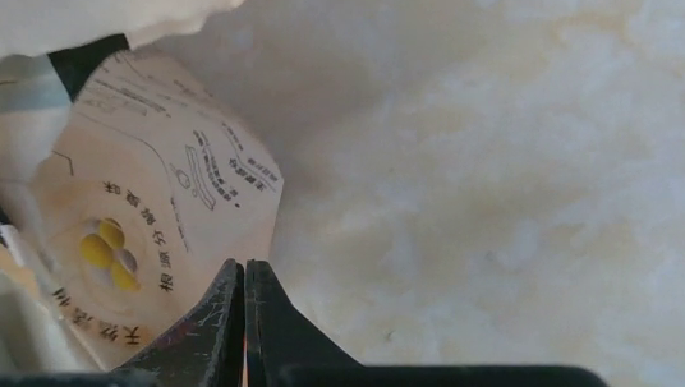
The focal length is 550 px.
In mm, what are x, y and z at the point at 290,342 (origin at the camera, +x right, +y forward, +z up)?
(-9, 89, -24)

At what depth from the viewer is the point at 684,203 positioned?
0.278 meters

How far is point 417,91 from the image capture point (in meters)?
0.289

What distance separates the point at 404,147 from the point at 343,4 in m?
0.082

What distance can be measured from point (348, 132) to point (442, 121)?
47 mm

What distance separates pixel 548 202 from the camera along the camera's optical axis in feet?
0.926

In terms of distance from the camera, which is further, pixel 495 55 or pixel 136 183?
pixel 495 55

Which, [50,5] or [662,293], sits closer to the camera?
[50,5]

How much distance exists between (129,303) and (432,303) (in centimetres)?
17.0

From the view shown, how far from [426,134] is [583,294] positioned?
0.106m

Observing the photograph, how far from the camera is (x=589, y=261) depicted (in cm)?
28.0

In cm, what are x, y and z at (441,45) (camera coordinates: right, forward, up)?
(4.9, 28.9, 7.5)

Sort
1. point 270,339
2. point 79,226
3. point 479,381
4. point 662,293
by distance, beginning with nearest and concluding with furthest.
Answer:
point 479,381
point 270,339
point 79,226
point 662,293

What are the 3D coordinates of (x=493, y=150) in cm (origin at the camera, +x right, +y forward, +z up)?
(7.3, 28.5, 2.1)

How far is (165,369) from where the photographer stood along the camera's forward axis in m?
0.075

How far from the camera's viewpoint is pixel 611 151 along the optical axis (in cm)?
28.1

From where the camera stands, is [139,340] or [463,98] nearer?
[139,340]

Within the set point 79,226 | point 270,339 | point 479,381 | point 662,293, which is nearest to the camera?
point 479,381

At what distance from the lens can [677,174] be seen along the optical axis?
0.279 metres

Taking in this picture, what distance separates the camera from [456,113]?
28.7 cm

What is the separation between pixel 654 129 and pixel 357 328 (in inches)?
6.70

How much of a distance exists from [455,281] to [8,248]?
21.1 cm

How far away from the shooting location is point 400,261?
285 mm
